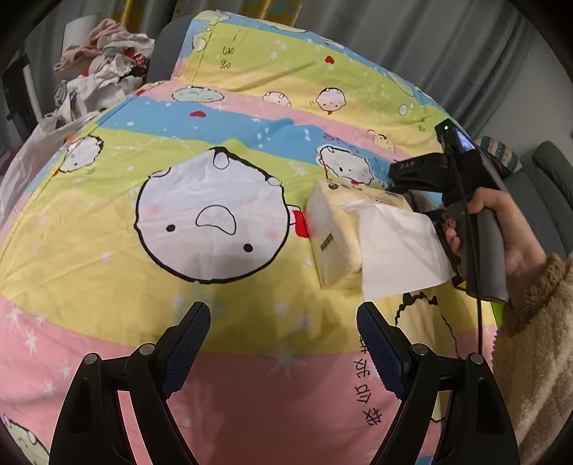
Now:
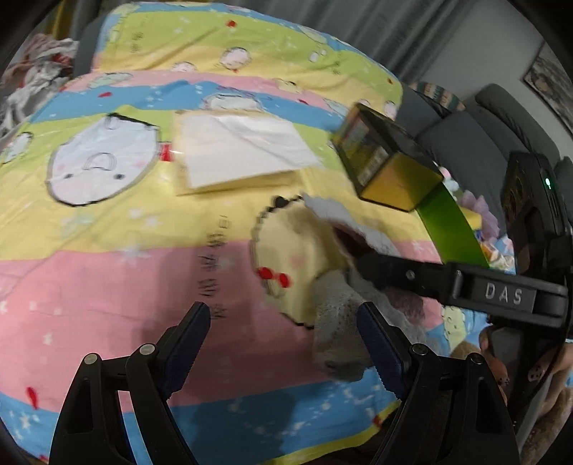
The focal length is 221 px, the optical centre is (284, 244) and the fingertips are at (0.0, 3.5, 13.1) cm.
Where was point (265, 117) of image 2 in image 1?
[413, 212]
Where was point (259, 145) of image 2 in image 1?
[415, 252]
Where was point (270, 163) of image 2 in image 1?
[428, 278]
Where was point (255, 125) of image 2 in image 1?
[406, 221]
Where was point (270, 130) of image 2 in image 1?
[417, 229]
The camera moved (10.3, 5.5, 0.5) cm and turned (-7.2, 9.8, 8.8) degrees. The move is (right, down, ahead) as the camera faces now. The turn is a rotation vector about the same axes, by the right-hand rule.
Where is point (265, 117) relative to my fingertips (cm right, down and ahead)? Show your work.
Match in image 1: (413, 212)
Lens distortion: too large to triangulate
Depth by eye ~ 19.6 cm
Right of the camera ~ -1.9 cm
Down from the camera ~ -12.8 cm
From the fingertips = (right, down, depth) - fingertips = (-1.9, -12.8, 19.6) - (0.0, 3.5, 13.1) = (-1.9, -16.3, 6.5) cm
Between the fingers? no
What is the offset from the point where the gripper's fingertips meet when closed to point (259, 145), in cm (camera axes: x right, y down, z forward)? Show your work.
Match in image 1: (415, 252)
Lens distortion: too large to triangulate
Depth by eye ~ 17.4 cm
Right of the camera ~ -2.1 cm
Down from the camera ~ -8.4 cm
From the fingertips = (right, down, depth) - fingertips = (-2.1, -8.4, 17.4) - (0.0, 3.5, 13.1) = (-2.1, -11.9, 4.3) cm
Between the fingers? no
